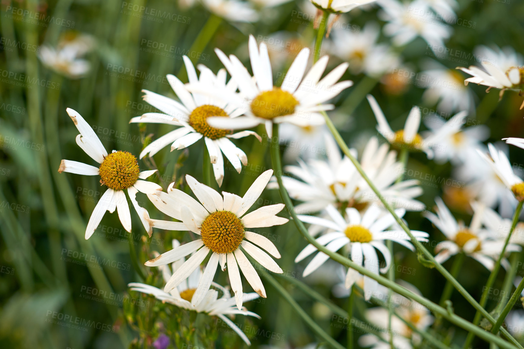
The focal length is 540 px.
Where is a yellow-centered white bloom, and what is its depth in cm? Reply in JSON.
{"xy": [274, 98], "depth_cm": 24.8}
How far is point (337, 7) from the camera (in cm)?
27.9
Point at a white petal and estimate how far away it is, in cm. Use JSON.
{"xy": [175, 253], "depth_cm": 25.6}
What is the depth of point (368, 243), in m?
0.301
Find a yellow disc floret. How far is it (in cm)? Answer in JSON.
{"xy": [273, 103], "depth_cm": 24.4}
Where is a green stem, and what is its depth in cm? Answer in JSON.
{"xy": [301, 311], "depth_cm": 27.2}
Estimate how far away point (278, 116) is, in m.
0.240
